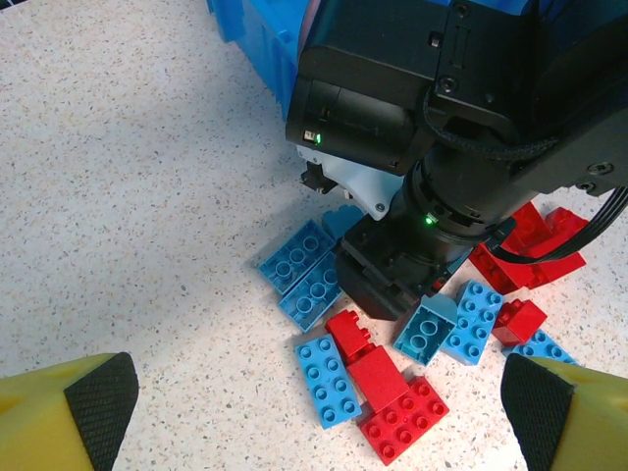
the red lego at 393,429 est. width: 31 millimeters
the red lego at 393,429 maximum length: 62 millimeters
the red lego at 393,429 camera range: 281 millimeters
